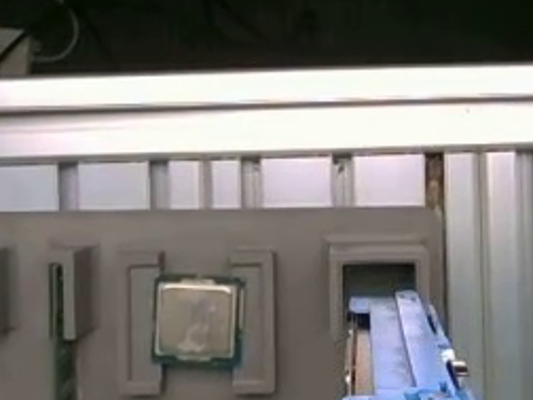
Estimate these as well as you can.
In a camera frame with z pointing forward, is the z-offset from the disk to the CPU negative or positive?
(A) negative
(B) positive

(B)

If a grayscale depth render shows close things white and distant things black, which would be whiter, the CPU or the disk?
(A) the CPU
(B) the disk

(B)

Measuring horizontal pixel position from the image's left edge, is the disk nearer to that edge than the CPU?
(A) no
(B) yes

(A)

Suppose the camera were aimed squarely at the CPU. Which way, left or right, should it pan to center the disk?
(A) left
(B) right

(B)

